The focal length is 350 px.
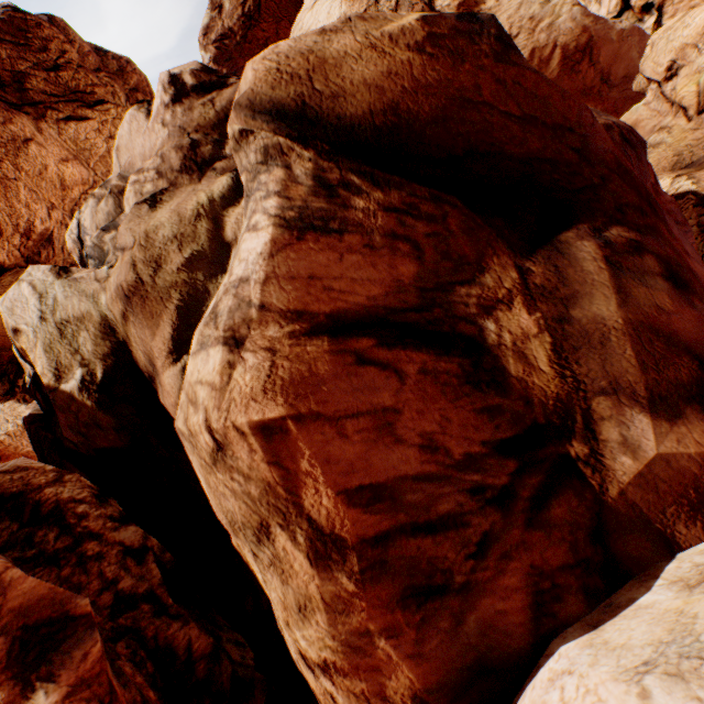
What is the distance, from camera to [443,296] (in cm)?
487

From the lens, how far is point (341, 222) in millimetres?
4766

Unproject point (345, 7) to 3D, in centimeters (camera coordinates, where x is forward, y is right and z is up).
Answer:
(2639, -45, 2585)

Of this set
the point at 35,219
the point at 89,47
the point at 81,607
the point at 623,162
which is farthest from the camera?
the point at 89,47

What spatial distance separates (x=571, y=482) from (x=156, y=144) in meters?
10.7

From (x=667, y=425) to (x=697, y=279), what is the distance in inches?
123

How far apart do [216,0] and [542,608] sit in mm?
61397

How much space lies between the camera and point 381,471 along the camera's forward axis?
349 centimetres

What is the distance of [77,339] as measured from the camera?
6969 millimetres

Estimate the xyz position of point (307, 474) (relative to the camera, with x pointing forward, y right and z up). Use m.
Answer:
(3.21, -0.41, -1.12)

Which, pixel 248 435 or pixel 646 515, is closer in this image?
pixel 248 435

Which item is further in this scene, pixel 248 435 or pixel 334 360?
pixel 334 360

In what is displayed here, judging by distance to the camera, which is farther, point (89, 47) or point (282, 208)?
point (89, 47)

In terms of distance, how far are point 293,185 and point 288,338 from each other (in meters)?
2.36

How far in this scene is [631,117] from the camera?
20.3 metres

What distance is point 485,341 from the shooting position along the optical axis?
477cm

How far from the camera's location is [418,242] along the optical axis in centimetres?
499

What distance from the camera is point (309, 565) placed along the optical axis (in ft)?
10.8

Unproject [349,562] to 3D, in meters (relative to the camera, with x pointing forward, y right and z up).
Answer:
(3.25, -0.03, -1.94)

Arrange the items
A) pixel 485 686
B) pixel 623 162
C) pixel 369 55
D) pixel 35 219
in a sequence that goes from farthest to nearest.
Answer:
1. pixel 35 219
2. pixel 623 162
3. pixel 369 55
4. pixel 485 686

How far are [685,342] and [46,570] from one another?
9.20 m

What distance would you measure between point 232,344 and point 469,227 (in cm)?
368

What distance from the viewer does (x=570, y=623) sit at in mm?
3842
